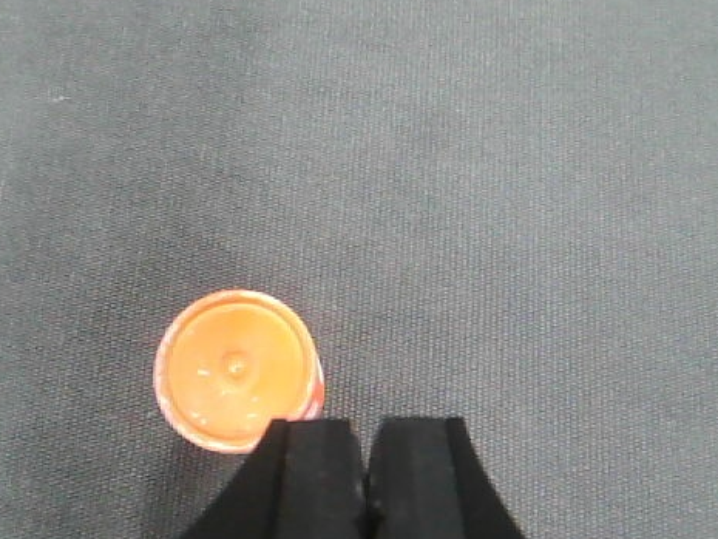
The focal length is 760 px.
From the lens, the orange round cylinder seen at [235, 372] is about 213 millimetres away.
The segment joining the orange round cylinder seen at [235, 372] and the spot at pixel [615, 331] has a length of 156 millimetres.
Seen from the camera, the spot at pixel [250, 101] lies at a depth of 319 millimetres.
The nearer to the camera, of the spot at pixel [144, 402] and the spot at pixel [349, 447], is the spot at pixel [349, 447].
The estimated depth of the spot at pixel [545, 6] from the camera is 331 millimetres.
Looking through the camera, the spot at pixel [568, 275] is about 300 millimetres away.
